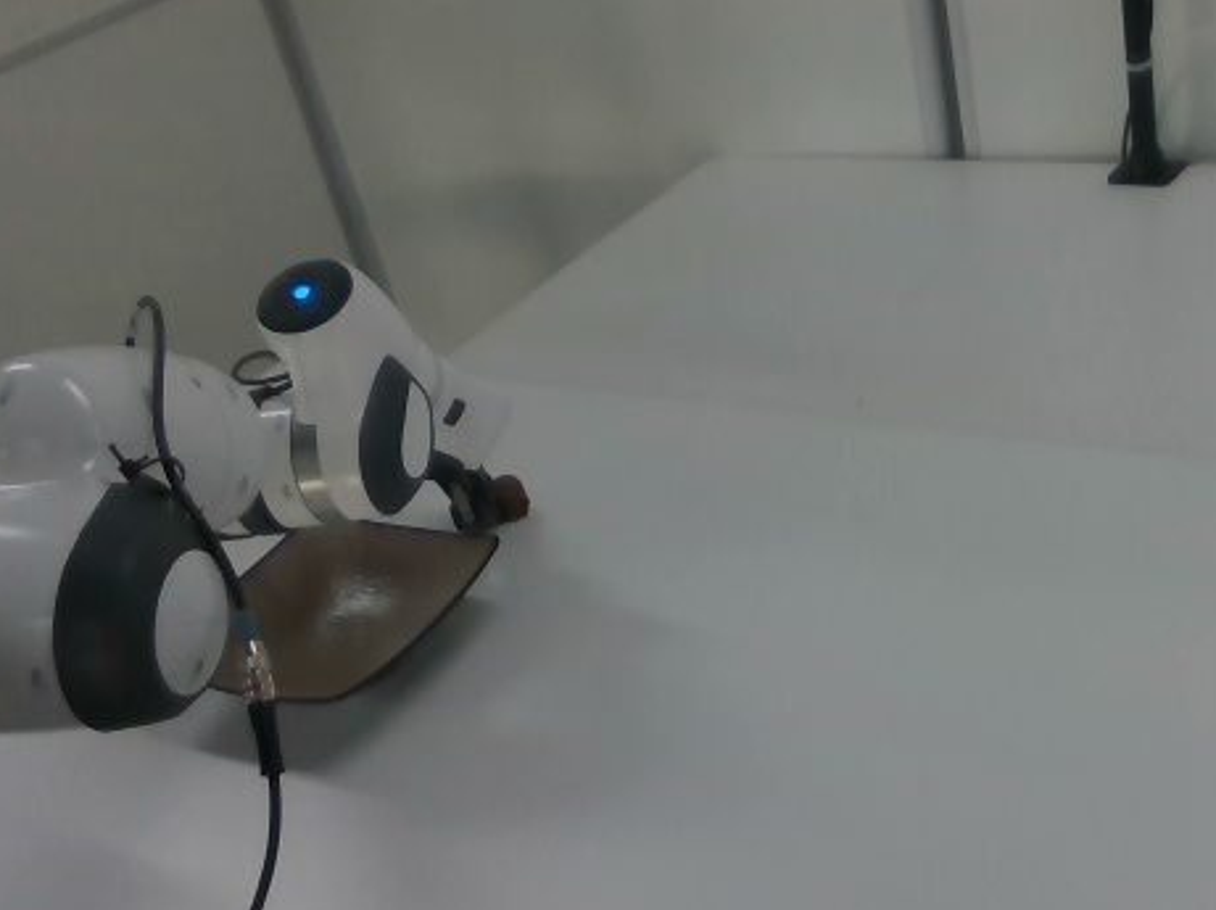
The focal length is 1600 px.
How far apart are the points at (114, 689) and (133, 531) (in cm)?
7.2
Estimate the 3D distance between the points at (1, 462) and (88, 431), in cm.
4.3
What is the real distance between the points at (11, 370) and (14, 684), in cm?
17.0
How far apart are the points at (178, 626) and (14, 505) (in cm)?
10.2
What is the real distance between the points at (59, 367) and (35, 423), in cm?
3.2
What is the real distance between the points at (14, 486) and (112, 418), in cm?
5.5
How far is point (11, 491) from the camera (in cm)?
76.5
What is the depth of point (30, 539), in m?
0.723
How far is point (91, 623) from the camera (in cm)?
70.6
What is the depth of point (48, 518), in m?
0.735
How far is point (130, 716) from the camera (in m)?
0.735
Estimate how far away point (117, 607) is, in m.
0.708
